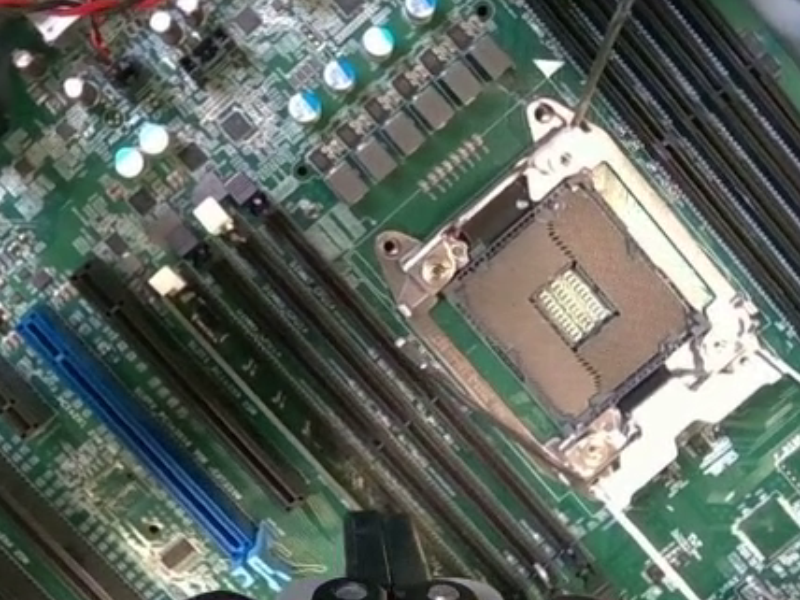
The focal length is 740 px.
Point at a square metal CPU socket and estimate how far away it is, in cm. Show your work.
Location: (565, 294)
Edge pixels: (509, 231), (642, 380)
Apparent size = √((642 - 509)² + (380 - 231)²) = 200 px
Physical size ≈ 5.8 cm
Depth = focal length · physical size / apparent size = 740 · 5.8 / 200 = 21.5 cm
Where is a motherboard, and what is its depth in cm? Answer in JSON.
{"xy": [290, 264], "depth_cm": 20.9}
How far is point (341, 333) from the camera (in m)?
0.21
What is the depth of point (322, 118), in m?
0.21
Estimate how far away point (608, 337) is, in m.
0.21
